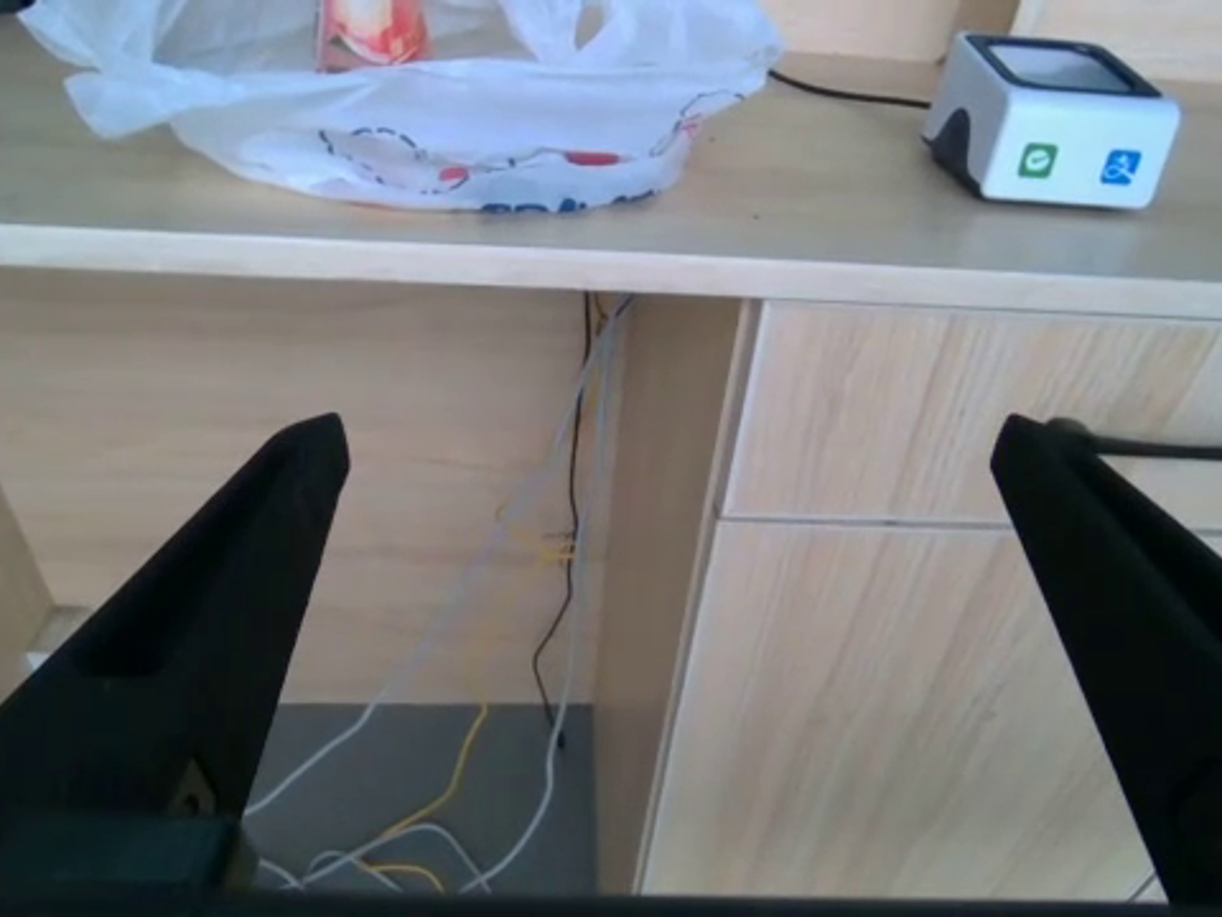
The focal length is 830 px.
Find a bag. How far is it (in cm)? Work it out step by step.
Position in the image: (540, 123)
Edges: (75, 105), (729, 105)
Size in the image = 729 - 75 = 654 px
True size ~ 28.9 cm
Depth = focal length * true size / size in the image = 830 * 28.9 / 654 = 36.7 cm
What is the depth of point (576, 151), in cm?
38.3
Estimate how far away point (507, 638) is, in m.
1.189
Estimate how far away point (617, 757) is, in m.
0.866
